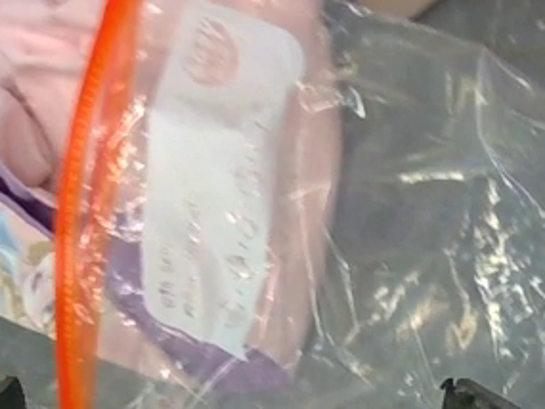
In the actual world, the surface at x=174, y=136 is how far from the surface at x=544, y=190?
about 143 mm
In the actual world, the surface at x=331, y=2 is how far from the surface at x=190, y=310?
about 169 mm
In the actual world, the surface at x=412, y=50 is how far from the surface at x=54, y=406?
about 255 mm
